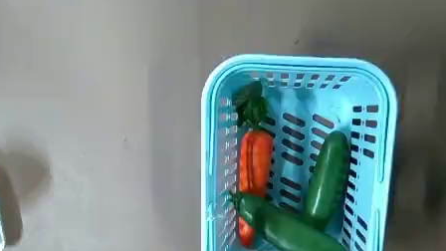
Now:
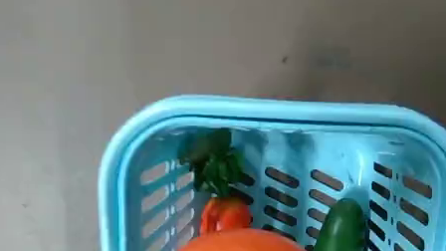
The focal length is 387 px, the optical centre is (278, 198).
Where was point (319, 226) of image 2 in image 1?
[318, 152]
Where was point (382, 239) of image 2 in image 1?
[357, 151]
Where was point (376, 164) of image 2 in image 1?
[354, 107]
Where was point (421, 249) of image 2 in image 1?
[374, 142]
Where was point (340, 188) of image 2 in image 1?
[332, 127]
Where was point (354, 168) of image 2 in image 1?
[341, 113]
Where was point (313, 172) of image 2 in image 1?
[314, 116]
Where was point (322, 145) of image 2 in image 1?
[319, 99]
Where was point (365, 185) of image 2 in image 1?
[348, 123]
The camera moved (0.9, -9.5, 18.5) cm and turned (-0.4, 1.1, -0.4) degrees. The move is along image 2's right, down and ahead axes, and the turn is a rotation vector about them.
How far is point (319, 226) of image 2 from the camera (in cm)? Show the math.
Same point in image 1: (318, 152)
Lens distortion: small
Corrected for the turn = (318, 152) rotated by (0.4, -1.1, 0.4) degrees = (311, 150)
Shift in y = 150 - 226 = -76 px
Pixels from centre = 150 - 198 = -48 px
Depth = (focal length · move down - pixels from centre · move ahead) / shift = (387 · (-9.5) - (-48) · 18.5) / (-76) = (-3676.5 - (-888)) / (-76) = -2788.5 / (-76) = 36.7 cm
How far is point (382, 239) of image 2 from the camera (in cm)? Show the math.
Same point in image 1: (357, 151)
Lens distortion: small
Corrected for the turn = (357, 151) rotated by (0.4, -1.1, 0.4) degrees = (350, 149)
Shift in y = 149 - 239 = -90 px
Pixels from centre = 149 - 198 = -49 px
Depth = (focal length · move down - pixels from centre · move ahead) / shift = (387 · (-9.5) - (-49) · 18.5) / (-90) = (-3676.5 - (-906.5)) / (-90) = -2770 / (-90) = 30.8 cm
